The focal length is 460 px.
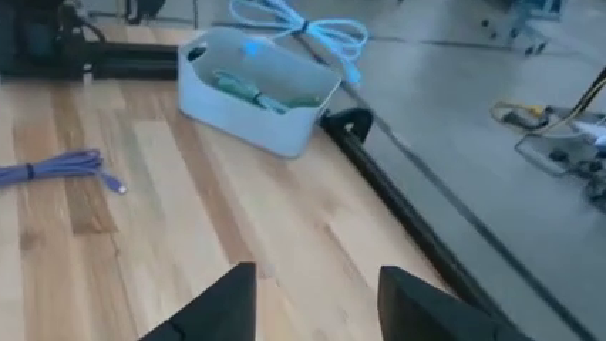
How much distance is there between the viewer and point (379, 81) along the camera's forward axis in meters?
3.342

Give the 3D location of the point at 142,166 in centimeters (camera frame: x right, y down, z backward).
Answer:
(-17.9, -0.4, -51.1)

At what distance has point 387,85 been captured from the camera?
332.3 cm

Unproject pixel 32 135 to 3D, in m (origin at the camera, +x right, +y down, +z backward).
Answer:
(-0.298, -0.038, -0.496)

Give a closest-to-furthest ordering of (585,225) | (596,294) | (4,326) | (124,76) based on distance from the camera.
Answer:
1. (4,326)
2. (124,76)
3. (596,294)
4. (585,225)

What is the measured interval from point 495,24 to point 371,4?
1.587 m

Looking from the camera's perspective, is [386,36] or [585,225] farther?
[386,36]

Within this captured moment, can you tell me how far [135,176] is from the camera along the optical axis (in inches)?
19.44

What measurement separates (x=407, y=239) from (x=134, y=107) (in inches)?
15.05

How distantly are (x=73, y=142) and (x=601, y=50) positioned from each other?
6.156m

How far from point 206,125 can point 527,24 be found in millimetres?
5608

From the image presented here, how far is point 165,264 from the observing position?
0.412 m

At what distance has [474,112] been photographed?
3.378m

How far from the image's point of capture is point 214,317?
74 millimetres

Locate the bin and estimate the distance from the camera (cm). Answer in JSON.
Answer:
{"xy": [252, 88], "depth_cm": 66.5}

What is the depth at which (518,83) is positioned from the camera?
4.142 metres

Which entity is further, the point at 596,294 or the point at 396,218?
the point at 596,294

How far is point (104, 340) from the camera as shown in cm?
33.8
